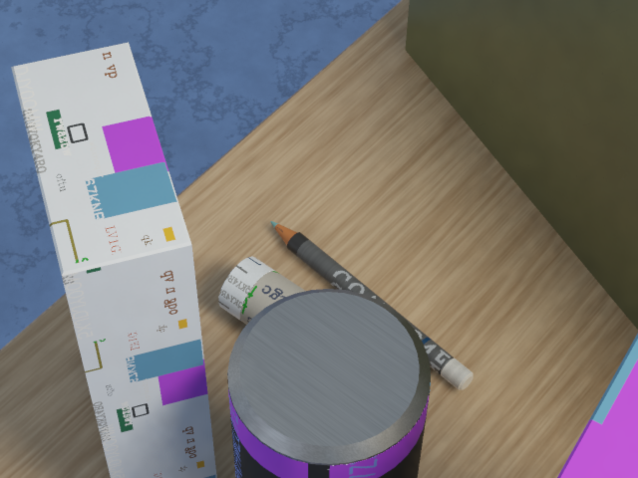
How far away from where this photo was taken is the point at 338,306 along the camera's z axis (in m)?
0.47

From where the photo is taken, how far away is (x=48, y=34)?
162.8cm

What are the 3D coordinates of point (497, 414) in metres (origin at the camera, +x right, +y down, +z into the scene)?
(0.074, 0.073, 0.580)

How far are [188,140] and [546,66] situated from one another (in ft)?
3.22

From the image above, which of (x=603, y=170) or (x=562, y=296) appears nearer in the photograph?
(x=603, y=170)

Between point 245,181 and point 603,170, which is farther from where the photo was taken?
point 245,181

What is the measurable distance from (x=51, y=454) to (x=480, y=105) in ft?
0.83

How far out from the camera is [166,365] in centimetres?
46.2

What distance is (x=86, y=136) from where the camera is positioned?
0.44 metres

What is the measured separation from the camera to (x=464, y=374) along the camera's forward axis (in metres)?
0.58

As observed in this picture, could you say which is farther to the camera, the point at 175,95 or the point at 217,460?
the point at 175,95

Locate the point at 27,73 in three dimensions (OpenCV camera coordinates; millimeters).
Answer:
(-94, -54, 452)

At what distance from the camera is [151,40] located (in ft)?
5.33

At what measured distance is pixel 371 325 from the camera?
460 mm

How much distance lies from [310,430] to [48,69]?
14.4cm

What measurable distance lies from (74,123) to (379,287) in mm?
213

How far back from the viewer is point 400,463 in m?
0.46
